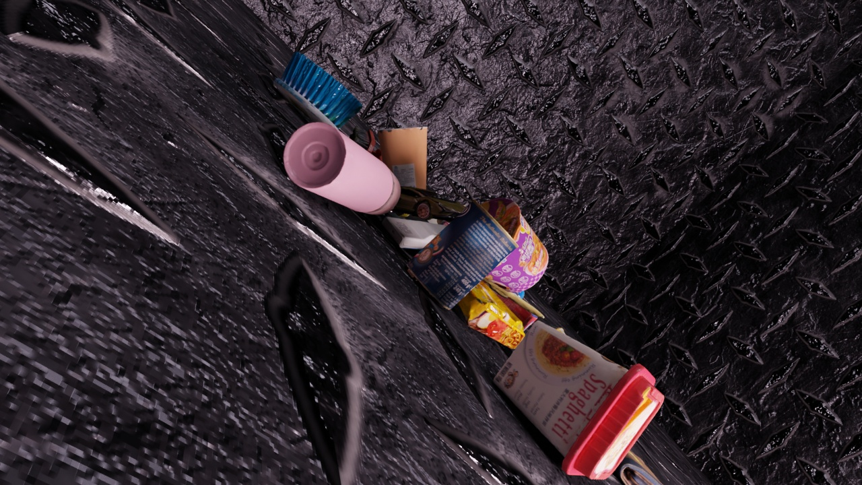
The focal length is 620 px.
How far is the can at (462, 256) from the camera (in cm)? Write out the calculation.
Edge pixels: (425, 289), (497, 221)
Actual size parallel to the image plane: about 11.4 cm
Size in the image = sqrt((497 - 425)^2 + (289 - 221)^2) = 99 px
Depth = focal length * actual size / size in the image = 620 * 11.4 / 99 = 71.4 cm
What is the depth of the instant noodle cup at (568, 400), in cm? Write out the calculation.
Edge pixels: (512, 352), (636, 441)
Actual size parallel to the image plane: about 14.7 cm
Size in the image = sqrt((636 - 512)^2 + (441 - 352)^2) = 153 px
Depth = focal length * actual size / size in the image = 620 * 14.7 / 153 = 59.6 cm
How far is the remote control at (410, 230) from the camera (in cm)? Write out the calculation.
Edge pixels: (382, 220), (445, 226)
Actual size parallel to the image plane: about 8.7 cm
Size in the image = sqrt((445 - 382)^2 + (226 - 220)^2) = 63 px
Depth = focal length * actual size / size in the image = 620 * 8.7 / 63 = 85.6 cm
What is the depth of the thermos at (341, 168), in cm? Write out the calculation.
Edge pixels: (287, 142), (399, 198)
Actual size parallel to the image plane: about 13.6 cm
Size in the image = sqrt((399 - 287)^2 + (198 - 142)^2) = 125 px
Depth = focal length * actual size / size in the image = 620 * 13.6 / 125 = 67.5 cm
